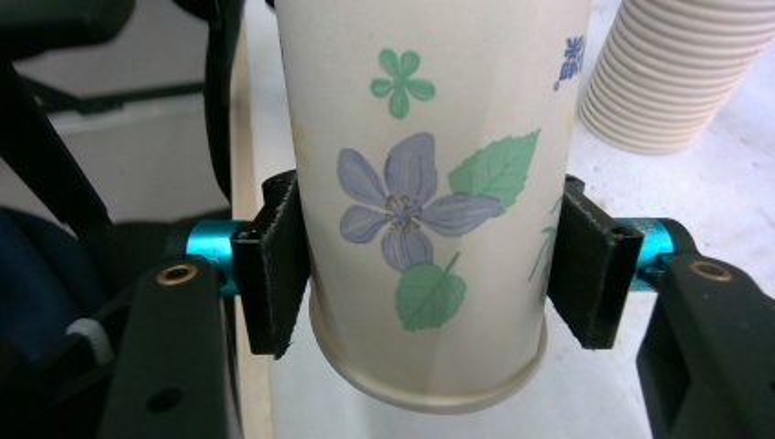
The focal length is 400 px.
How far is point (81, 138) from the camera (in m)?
1.270
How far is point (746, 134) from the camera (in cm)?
24.5
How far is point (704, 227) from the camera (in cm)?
20.4
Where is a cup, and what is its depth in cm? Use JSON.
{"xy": [432, 83], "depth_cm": 6.2}
